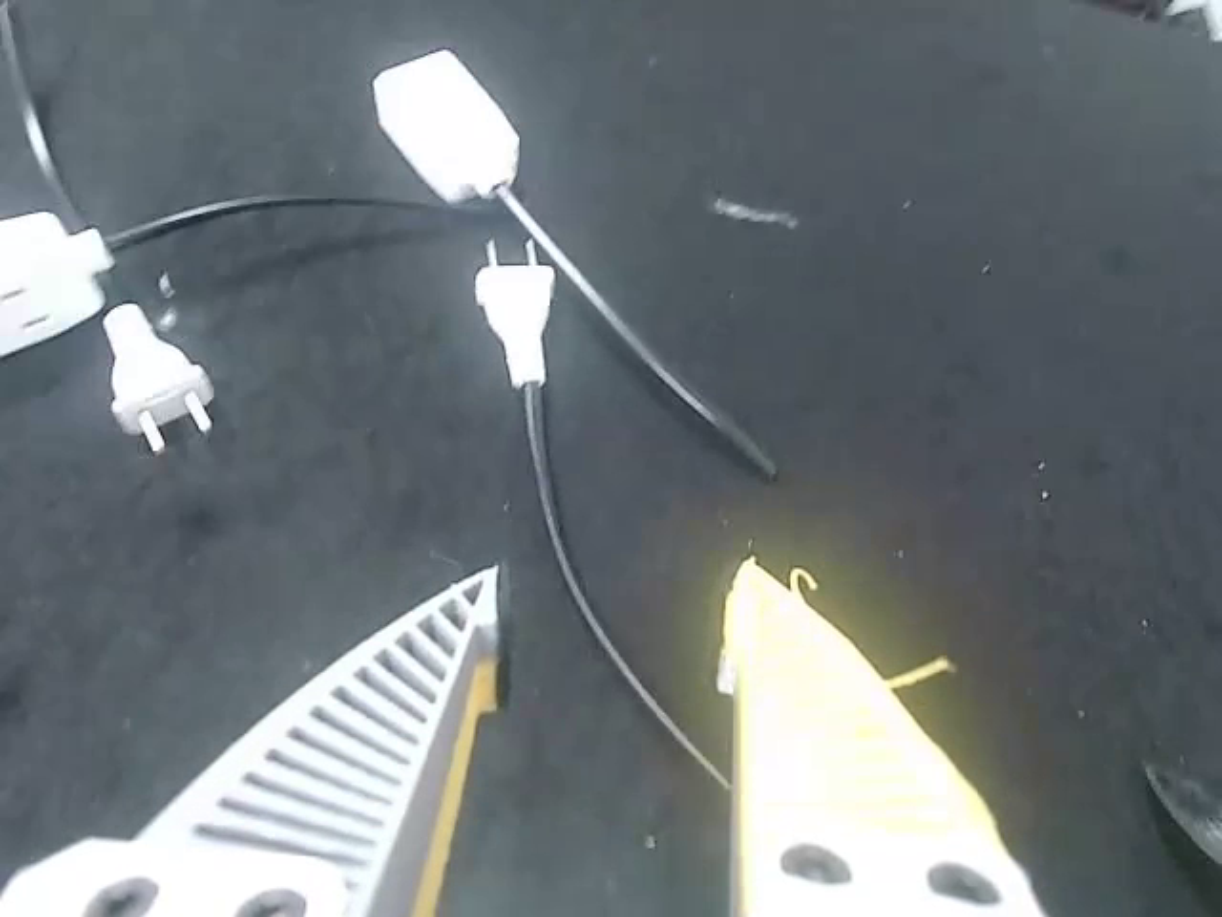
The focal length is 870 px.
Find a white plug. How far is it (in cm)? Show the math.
Pixel: (440, 115)
Endpoints: (407, 157), (489, 95)
Size in the image = √((489 - 407)² + (157 - 95)²) = 103 px
True size ≈ 3.4 cm
Depth = focal length × true size / size in the image = 870 × 3.4 / 103 = 28.7 cm
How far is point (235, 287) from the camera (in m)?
0.26
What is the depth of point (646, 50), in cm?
33.9
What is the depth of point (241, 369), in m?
0.25
